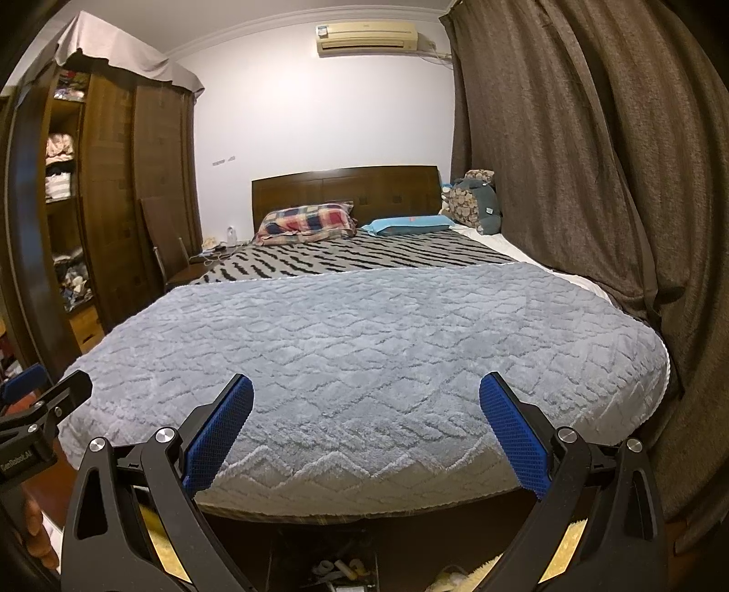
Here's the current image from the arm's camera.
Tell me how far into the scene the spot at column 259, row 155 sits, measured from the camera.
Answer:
It's about 195.0 centimeters away.
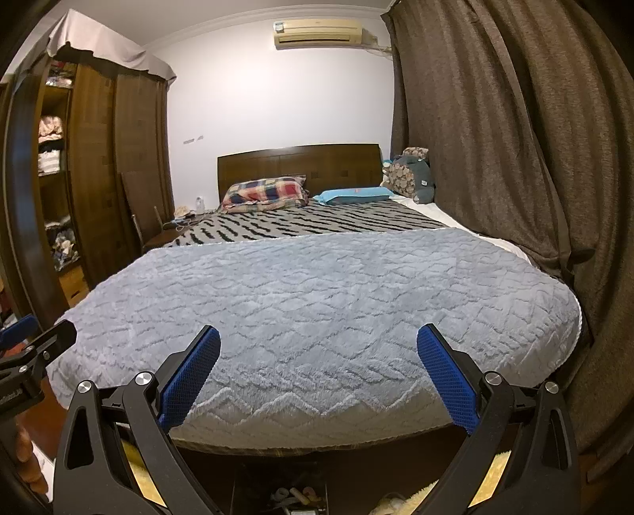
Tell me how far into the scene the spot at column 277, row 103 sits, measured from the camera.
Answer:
It's about 187.9 centimeters away.
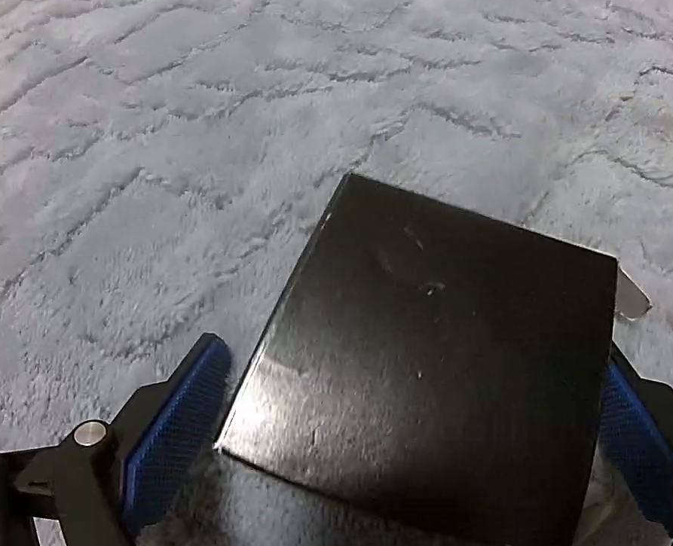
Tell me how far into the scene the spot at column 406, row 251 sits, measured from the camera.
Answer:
It's about 10.0 centimeters away.
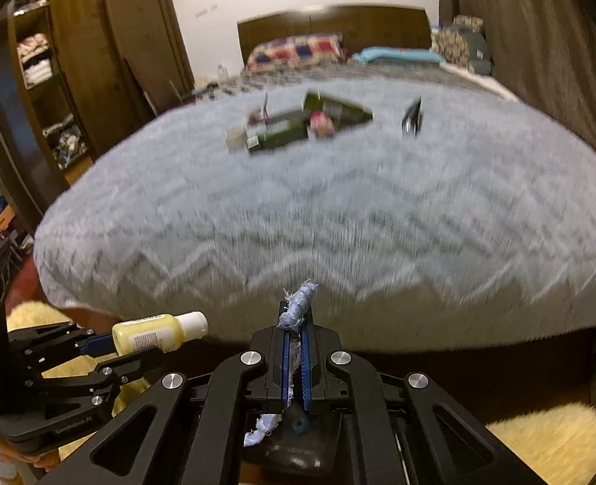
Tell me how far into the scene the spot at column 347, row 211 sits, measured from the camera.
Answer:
It's about 21.1 centimeters away.
